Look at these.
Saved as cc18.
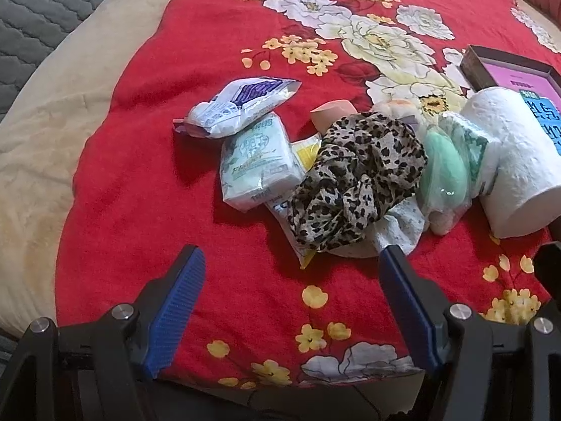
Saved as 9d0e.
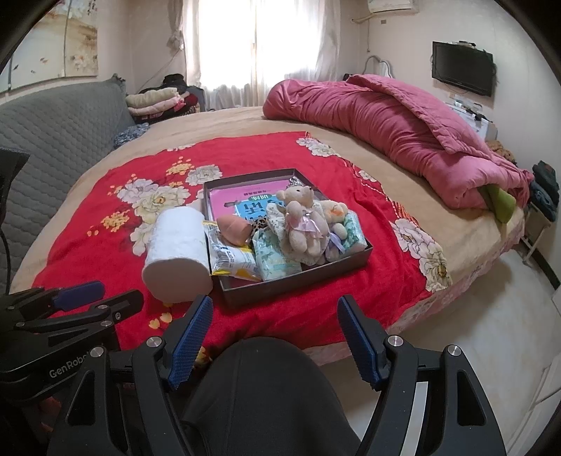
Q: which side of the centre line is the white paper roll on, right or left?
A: Left.
